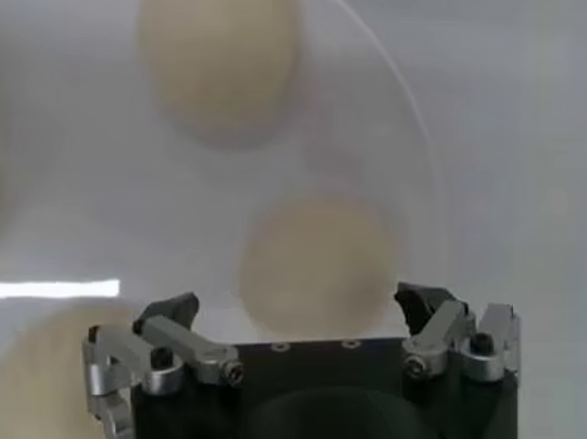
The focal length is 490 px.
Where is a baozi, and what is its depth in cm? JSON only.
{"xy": [321, 263], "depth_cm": 27.1}
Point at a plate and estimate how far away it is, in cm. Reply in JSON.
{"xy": [92, 201], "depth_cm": 25.0}
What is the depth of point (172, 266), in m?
0.26
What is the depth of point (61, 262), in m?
0.25
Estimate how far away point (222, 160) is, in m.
0.26
